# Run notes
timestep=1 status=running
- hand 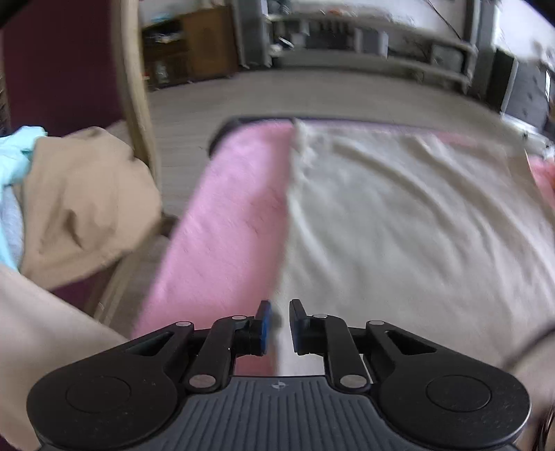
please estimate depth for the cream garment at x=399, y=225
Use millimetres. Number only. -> 216
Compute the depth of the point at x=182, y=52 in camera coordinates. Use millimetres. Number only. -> 1495
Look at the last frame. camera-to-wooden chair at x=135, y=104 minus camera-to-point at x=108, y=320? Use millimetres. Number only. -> 46
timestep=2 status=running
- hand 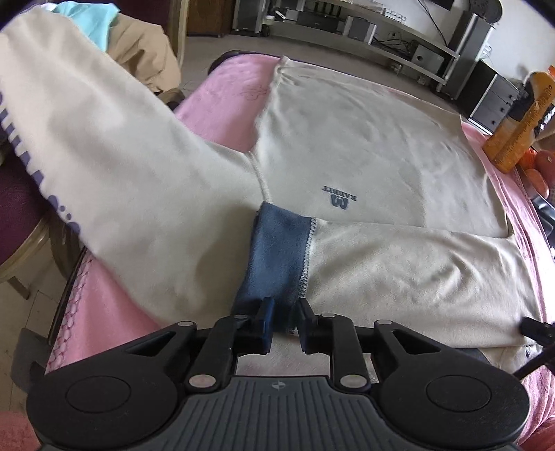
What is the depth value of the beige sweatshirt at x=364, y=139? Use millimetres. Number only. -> 292
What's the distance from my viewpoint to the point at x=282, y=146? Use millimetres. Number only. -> 248
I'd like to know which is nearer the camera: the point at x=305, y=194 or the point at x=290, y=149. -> point at x=305, y=194
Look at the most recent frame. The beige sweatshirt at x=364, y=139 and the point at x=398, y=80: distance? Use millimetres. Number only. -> 2034
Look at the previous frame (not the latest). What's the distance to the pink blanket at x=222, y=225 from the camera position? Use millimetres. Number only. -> 231
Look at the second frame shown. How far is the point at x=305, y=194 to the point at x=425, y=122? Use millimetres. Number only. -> 358
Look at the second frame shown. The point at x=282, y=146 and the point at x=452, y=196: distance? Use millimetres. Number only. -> 223
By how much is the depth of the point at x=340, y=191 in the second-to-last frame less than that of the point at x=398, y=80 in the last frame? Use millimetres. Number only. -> 1400
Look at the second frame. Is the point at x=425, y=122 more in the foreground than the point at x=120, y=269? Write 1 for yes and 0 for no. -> 0
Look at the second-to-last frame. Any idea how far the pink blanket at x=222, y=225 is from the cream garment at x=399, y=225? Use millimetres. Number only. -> 162
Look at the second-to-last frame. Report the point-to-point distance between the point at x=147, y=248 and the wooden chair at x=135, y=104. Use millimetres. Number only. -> 157
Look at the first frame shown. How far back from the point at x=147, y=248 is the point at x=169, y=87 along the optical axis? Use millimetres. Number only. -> 1527
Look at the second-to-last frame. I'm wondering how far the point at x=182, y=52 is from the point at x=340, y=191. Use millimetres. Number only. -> 2081
